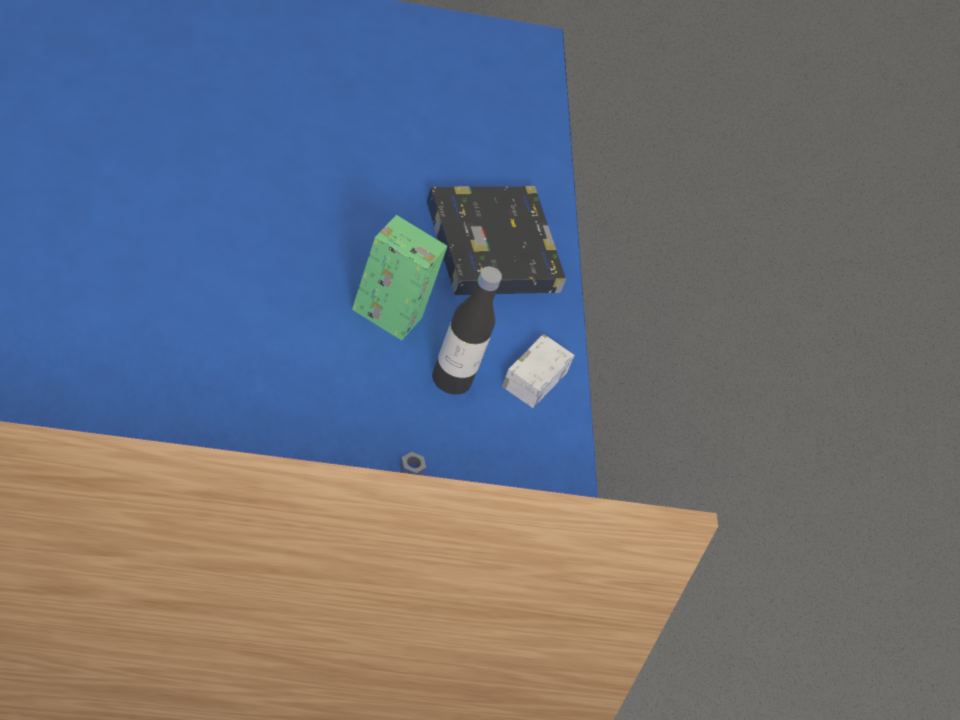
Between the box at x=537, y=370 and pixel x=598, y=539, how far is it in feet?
~2.0 ft
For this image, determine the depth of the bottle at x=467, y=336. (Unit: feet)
~11.5 ft
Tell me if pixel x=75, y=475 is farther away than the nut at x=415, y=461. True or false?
False
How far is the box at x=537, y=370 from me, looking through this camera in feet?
~11.9 ft
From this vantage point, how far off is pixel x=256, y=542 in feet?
~9.9 ft
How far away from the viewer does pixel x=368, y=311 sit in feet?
~12.0 ft
